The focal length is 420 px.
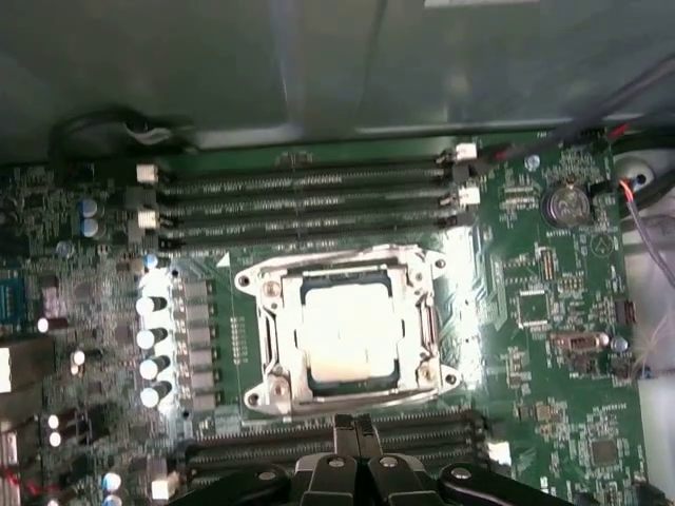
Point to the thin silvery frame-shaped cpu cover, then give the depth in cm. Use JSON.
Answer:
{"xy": [348, 266], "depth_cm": 19.7}

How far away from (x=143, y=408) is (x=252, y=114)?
0.142 metres

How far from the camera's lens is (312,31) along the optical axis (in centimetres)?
11.7

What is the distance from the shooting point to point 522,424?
0.203 meters

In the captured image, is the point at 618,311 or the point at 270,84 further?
the point at 618,311

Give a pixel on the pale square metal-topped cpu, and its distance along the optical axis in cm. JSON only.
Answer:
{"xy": [350, 334], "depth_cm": 19.2}

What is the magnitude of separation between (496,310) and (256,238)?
122mm

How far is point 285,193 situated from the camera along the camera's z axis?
199 mm

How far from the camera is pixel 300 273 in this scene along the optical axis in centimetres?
19.5

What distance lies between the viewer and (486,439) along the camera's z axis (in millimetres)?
188

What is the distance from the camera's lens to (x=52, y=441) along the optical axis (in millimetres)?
178

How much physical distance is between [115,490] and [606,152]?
0.940 feet

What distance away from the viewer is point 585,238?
0.209m

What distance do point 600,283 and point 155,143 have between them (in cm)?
22.6

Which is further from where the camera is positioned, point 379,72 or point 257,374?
point 257,374

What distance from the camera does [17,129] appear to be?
0.528 feet

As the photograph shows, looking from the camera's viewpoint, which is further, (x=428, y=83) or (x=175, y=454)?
(x=175, y=454)

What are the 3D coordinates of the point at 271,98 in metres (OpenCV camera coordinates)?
(-0.025, -0.061, 0.159)

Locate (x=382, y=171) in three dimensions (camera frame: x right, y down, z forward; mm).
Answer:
(21, -42, 202)
